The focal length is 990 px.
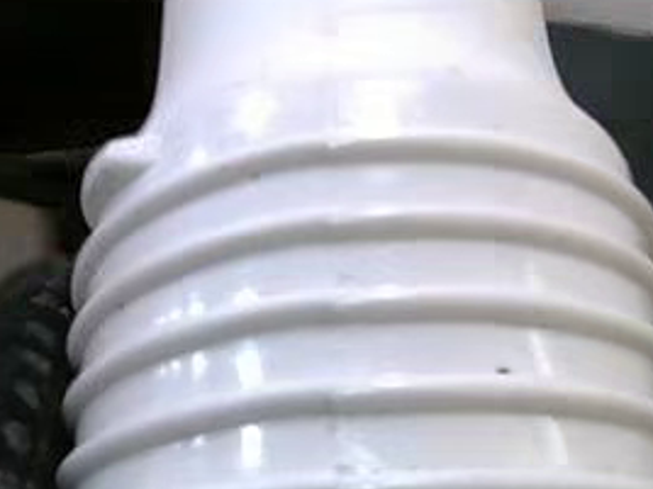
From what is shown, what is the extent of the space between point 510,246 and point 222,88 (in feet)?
0.079

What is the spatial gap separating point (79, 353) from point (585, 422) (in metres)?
0.036

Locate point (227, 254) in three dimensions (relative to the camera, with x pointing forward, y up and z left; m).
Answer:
(0.064, -0.001, 0.006)

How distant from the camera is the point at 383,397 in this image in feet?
0.187

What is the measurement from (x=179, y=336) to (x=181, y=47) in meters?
0.029

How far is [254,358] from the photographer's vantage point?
0.060 m

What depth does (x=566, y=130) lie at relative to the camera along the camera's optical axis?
0.070 meters

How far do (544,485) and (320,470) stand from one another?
1.3 cm

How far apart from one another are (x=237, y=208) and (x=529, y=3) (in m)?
0.033

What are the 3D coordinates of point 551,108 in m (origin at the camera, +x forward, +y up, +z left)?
(0.071, 0.010, -0.016)

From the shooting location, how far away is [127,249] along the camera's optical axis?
0.070 metres

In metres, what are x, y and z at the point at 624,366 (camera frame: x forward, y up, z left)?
(0.065, -0.008, -0.019)

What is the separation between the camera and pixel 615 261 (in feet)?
0.222

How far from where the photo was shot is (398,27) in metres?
0.073

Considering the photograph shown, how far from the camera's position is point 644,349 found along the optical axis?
6.6 centimetres

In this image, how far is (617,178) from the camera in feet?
0.233

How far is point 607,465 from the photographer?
0.060 m
